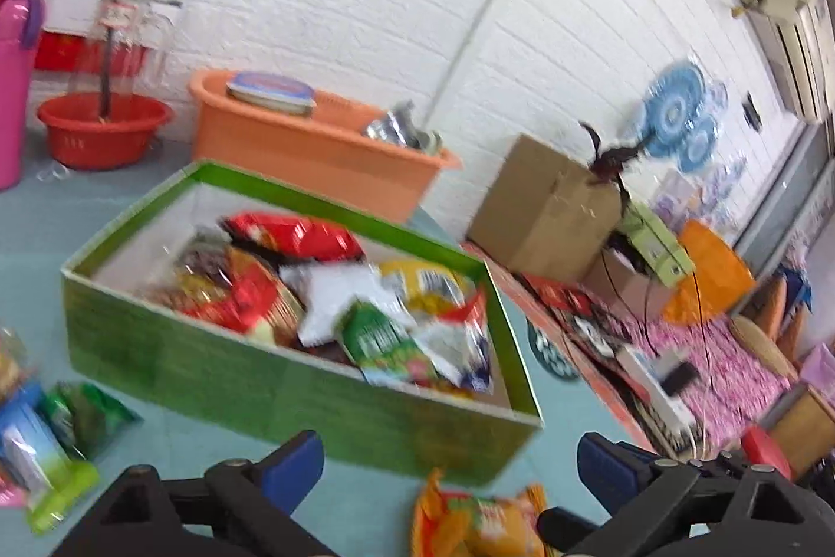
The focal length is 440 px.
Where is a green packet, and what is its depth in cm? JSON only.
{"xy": [382, 349], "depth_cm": 22.6}
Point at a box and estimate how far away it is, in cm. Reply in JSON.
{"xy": [196, 368], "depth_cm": 19.1}
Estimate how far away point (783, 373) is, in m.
1.54
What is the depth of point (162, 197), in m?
0.25
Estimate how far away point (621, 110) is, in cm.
88.9
